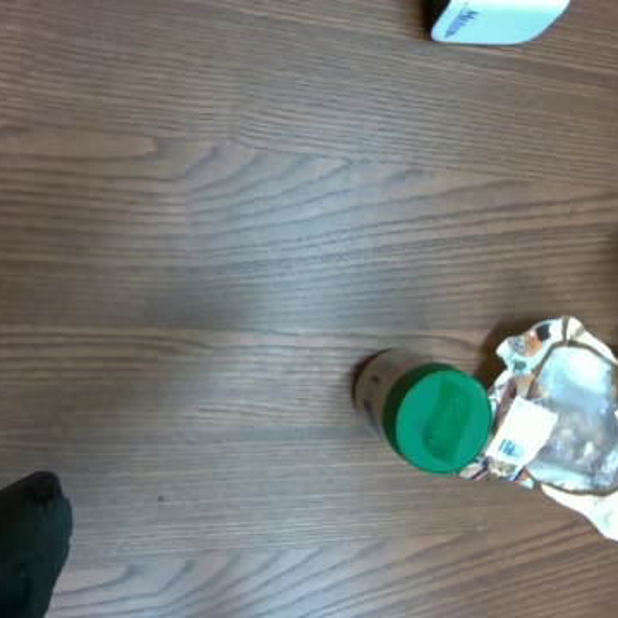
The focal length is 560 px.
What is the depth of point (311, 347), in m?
0.399
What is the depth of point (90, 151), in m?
0.348
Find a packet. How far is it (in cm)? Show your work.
Pixel: (587, 409)
Edge pixels: (548, 495), (608, 351)
Apparent size = √((608 − 548)² + (495 − 351)²) = 156 px
Actual size ≈ 12.9 cm
Distance = focal length × actual size ÷ apparent size = 560 × 12.9 ÷ 156 = 46.3 cm
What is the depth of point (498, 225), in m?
0.435
